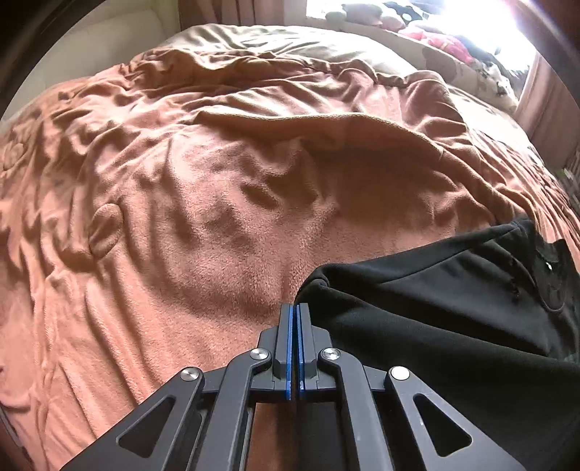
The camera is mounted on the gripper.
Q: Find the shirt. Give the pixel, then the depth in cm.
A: (452, 308), 11.9 cm
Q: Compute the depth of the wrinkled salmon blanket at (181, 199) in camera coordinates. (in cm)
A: 15.3 cm.
